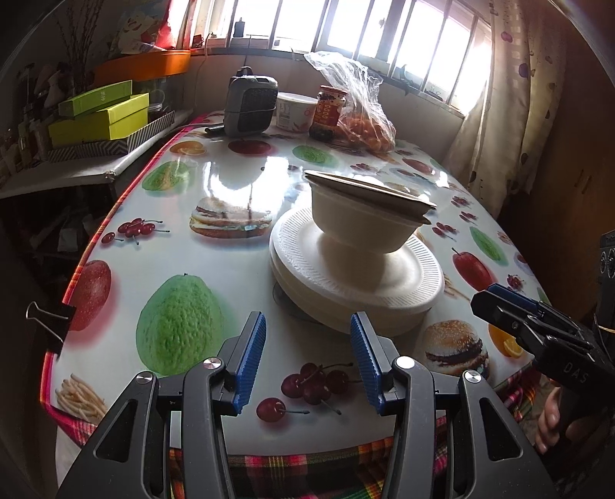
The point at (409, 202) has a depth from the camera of 6.4 in.
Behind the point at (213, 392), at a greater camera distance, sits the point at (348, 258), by 6.1 in.
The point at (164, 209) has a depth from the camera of 9.6 in.
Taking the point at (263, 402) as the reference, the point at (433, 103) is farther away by 20.9 in.
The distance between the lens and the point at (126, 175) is 13.7 in.
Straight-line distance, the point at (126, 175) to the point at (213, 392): 18.9 in.
